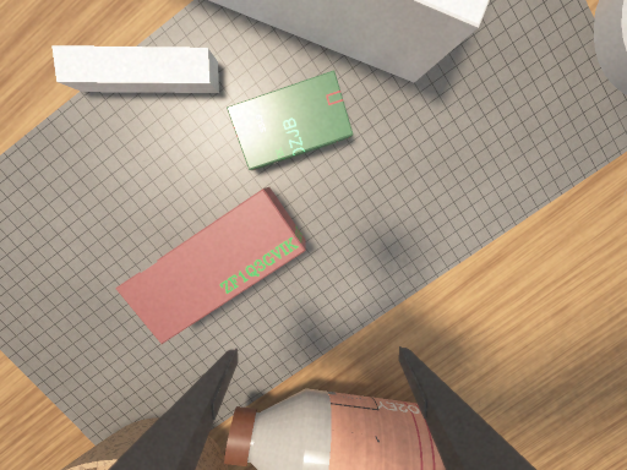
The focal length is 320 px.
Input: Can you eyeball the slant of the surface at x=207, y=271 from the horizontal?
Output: ~0 deg
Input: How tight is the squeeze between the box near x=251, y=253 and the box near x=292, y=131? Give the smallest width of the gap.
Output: ~0.012 m
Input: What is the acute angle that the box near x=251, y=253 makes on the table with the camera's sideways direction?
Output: ~33 deg
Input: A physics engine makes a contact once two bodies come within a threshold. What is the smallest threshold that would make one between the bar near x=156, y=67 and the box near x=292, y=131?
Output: ~0.013 m
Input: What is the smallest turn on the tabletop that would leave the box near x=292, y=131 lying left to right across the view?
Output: ~18 deg
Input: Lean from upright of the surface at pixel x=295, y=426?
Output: ~26 deg
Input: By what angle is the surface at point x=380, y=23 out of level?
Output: ~90 deg
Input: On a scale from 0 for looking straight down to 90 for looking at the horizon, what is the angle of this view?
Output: ~10 deg
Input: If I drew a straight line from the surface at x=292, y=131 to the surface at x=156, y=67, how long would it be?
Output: ~0.077 m
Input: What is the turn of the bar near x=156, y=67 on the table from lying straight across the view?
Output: ~0 deg
